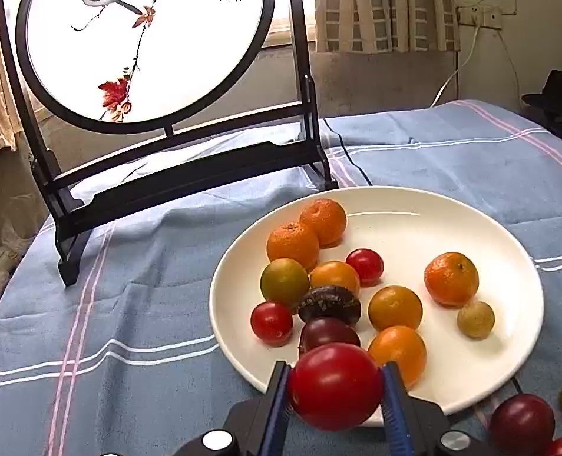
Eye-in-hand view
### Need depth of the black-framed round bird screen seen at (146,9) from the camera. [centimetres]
About 33.2 cm

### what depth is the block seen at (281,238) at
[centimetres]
I don't see the block anywhere in the frame.

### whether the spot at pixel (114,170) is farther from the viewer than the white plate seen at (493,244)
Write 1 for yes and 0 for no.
1

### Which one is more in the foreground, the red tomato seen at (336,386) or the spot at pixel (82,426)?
The red tomato seen at (336,386)

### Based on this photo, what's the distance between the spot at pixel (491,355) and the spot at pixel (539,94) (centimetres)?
About 130.0 cm

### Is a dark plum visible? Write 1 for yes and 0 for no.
1

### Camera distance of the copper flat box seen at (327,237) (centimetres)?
This photo doesn't show any copper flat box.

